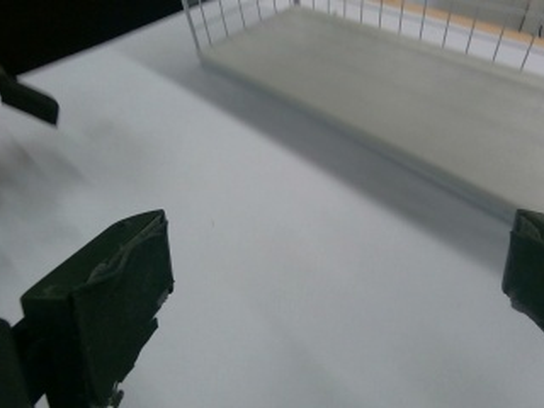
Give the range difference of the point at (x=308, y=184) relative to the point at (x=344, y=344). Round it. It's 8 cm farther away.
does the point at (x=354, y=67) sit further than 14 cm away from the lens yes
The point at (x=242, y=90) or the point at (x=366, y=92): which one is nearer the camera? The point at (x=366, y=92) is closest.
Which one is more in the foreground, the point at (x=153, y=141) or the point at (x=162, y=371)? The point at (x=162, y=371) is closest.
